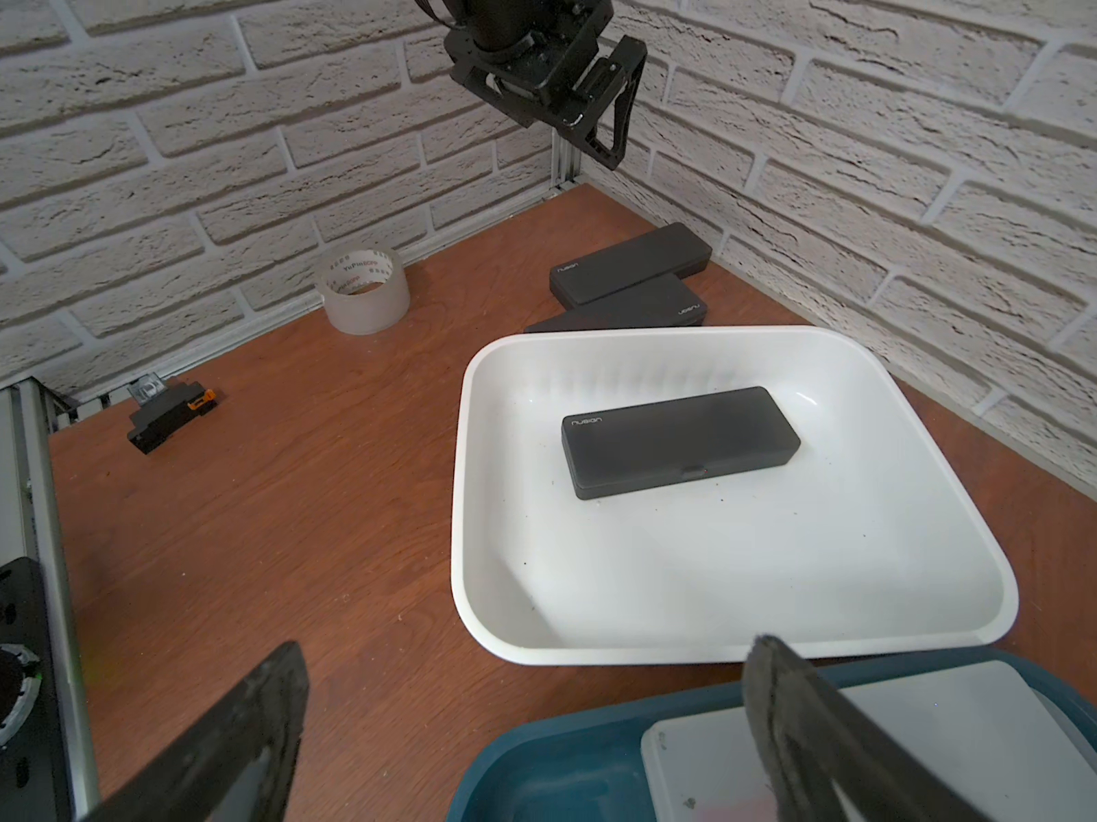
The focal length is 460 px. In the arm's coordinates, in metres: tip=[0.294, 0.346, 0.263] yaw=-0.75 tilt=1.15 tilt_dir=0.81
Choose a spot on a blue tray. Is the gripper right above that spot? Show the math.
Blue tray: at (561, 768)
Going straight down, the gripper lands at: (527, 750)
Error right in the image ~ 0.022 m
Error up in the image ~ -0.004 m
Image right, in the arm's axes = (cos(yaw), sin(yaw)) = (cos(-0.75), sin(-0.75)) = (0.732, -0.682)
Image up, in the arm's axes = (-sin(yaw), cos(yaw)) = (0.682, 0.732)
Move = error right * image right + error up * image up = 0.022 * (0.732, -0.682) + (-0.004) * (0.682, 0.732) = (0.013, -0.018) m
Target = tip + move = (0.294, 0.346) + (0.013, -0.018) = (0.307, 0.328) m
Length of the move = sqrt(0.013**2 + (-0.018)**2) = 0.022 m
Lined up (within 0.02 m)? 0.022 >= 0.02, so no
